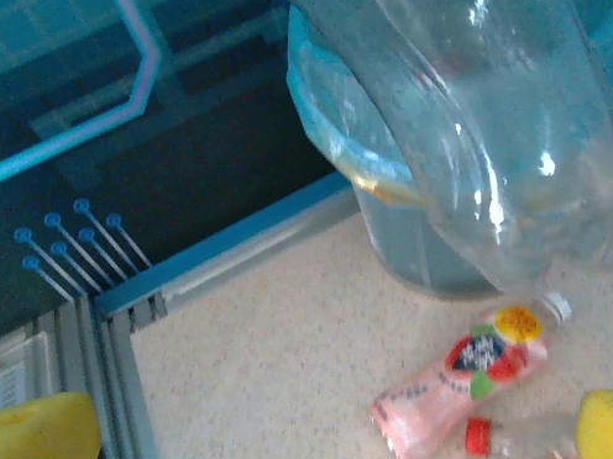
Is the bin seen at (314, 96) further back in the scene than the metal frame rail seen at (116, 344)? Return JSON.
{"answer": false}
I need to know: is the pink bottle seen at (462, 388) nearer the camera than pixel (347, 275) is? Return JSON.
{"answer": true}
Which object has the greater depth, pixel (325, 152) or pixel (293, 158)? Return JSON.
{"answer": "pixel (293, 158)"}
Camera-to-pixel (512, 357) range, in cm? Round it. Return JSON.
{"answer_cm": 40}
